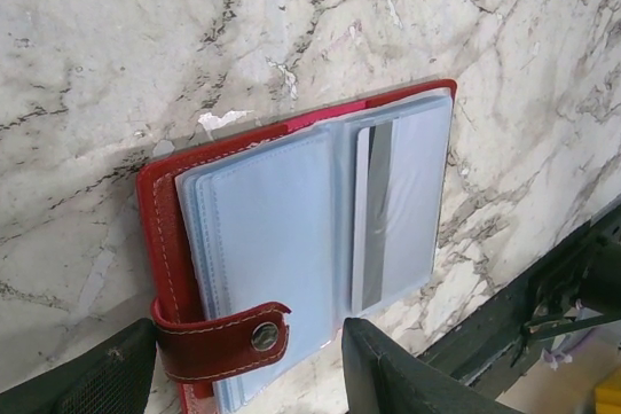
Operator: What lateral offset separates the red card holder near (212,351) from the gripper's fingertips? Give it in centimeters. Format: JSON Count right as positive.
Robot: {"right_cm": -1.0}
